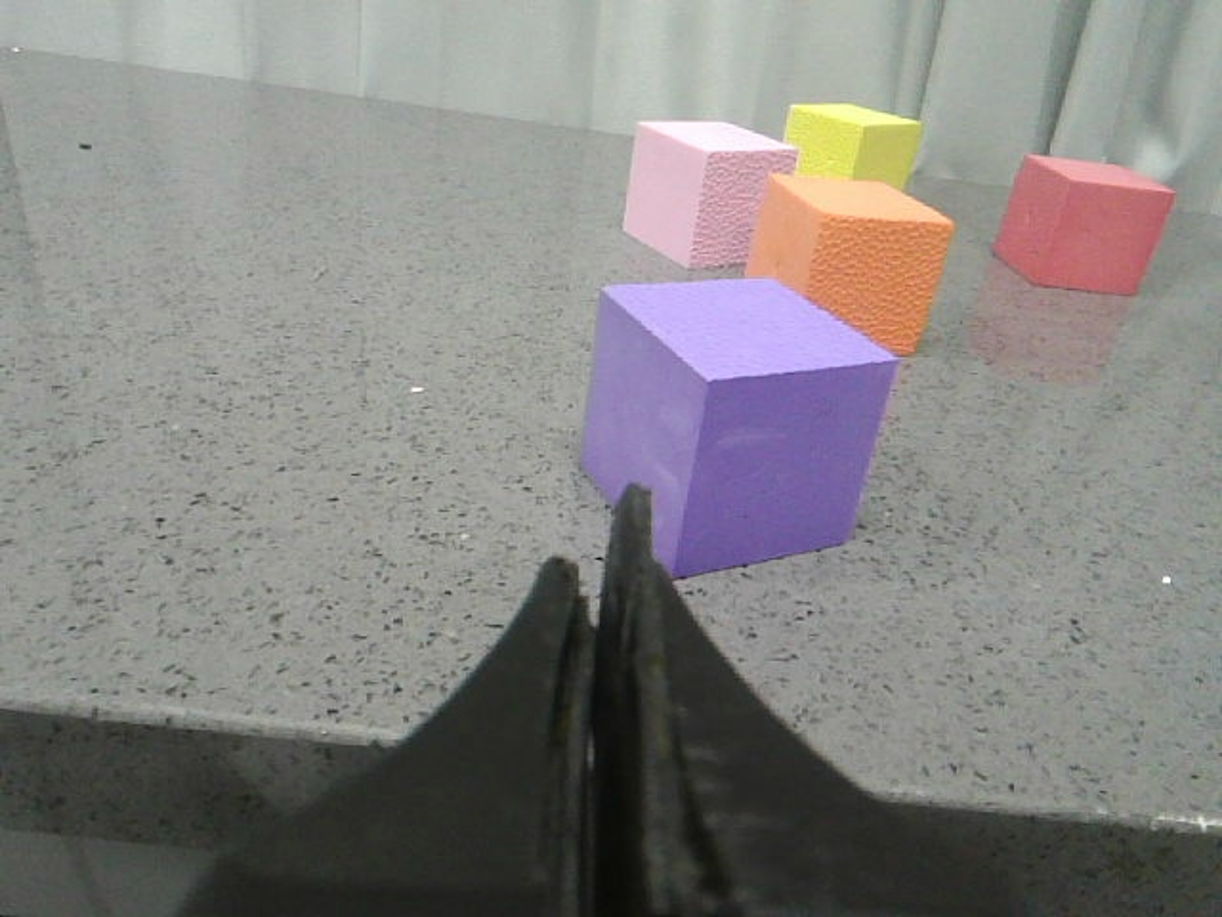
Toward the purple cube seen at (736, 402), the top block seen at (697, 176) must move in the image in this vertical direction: down.
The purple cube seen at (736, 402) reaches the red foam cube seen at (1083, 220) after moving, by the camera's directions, 8.8 inches right, 4.0 inches up and 11.2 inches forward.
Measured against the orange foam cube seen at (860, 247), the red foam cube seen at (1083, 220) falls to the right in the image.
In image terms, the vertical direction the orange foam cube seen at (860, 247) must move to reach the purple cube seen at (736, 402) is down.
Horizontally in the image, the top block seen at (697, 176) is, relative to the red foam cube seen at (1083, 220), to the left.
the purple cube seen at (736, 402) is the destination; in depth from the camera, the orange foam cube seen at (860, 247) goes closer
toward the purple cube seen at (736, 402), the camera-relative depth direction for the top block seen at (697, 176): closer
